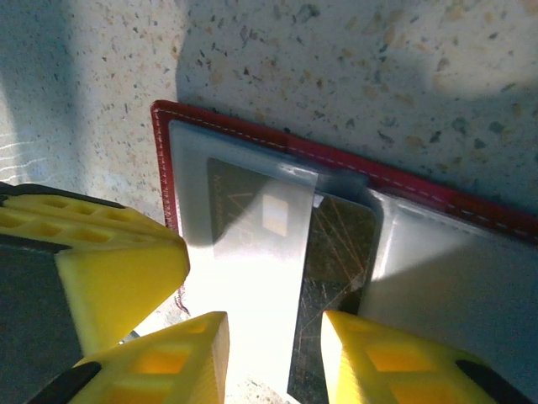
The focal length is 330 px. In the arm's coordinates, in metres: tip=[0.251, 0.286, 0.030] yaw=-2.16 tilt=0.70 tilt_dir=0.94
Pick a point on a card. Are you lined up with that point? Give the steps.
Card: at (261, 210)
Spot straight below the gripper: (300, 304)
Offset right in the image ≈ -0.014 m
Offset up in the image ≈ 0.029 m
Image right, in the arm's axes = (cos(yaw), sin(yaw)) = (cos(-2.16), sin(-2.16)) = (-0.556, -0.831)
Image up, in the arm's axes = (-sin(yaw), cos(yaw)) = (0.831, -0.556)
Move = offset right × image right + offset up × image up = -0.014 × (-0.556, -0.831) + 0.029 × (0.831, -0.556) = (0.032, -0.004) m
Goal = tip + move = (0.251, 0.286) + (0.032, -0.004) = (0.283, 0.282) m
Length of the move = √(0.032² + (-0.004)²) = 0.032 m
Lined up (within 0.02 m)? 0.032 ≥ 0.02, so no
